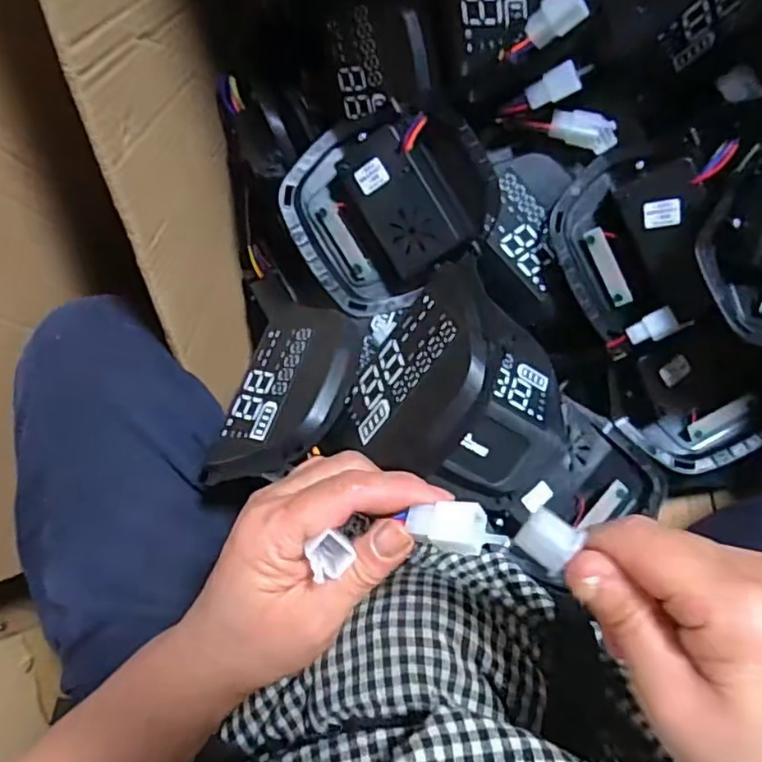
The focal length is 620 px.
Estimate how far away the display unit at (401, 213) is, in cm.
41.3
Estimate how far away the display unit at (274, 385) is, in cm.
37.5
